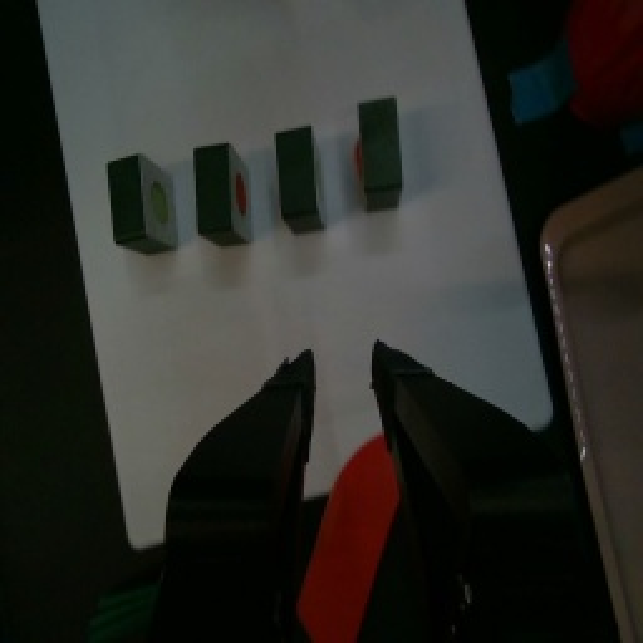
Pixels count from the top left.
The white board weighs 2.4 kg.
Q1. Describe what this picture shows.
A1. A dim view past two black gripper fingers shows four dark green and white blocks lined up on a white board, with a red object below and part of a tray at the right.

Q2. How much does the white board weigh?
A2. 2.4 kg

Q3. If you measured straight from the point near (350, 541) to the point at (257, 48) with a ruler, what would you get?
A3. As the crow flies, the point near (350, 541) to the point at (257, 48) is 238 mm.

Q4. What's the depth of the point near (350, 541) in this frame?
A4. The z-distance from the camera to the point near (350, 541) is 236 mm.

